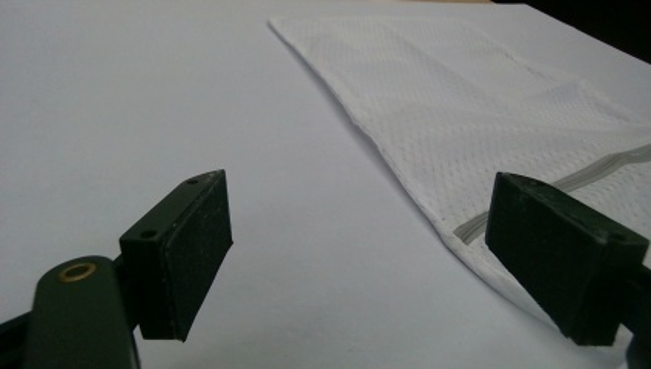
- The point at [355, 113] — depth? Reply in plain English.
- The distance from the camera to the point at [355, 113] is 27.1 centimeters.
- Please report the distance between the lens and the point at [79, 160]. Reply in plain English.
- The depth of the point at [79, 160] is 19.8 centimeters.
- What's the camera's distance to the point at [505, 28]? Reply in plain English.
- Looking through the camera, the point at [505, 28] is about 49.0 centimeters away.
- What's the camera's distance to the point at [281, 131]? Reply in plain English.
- The distance from the camera to the point at [281, 131] is 24.4 centimeters.
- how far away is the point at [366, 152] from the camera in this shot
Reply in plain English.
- In camera coordinates, the point at [366, 152] has a depth of 24.1 centimeters.
